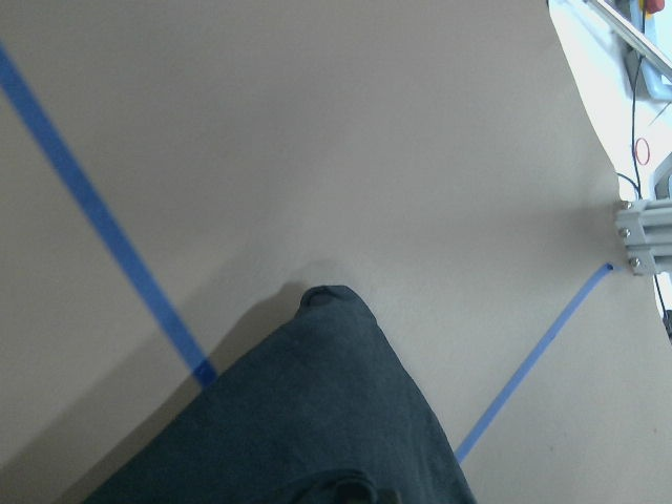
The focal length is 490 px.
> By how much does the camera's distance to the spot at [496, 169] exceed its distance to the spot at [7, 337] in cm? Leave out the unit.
17.2
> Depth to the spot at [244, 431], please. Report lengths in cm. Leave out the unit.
23.1
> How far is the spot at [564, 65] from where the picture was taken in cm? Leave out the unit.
43.1
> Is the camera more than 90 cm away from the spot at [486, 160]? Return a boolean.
False
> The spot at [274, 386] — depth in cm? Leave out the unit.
24.2
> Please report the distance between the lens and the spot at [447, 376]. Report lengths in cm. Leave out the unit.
33.5
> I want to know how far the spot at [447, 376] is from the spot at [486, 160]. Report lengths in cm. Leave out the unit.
16.3
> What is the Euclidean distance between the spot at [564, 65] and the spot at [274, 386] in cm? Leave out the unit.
38.0
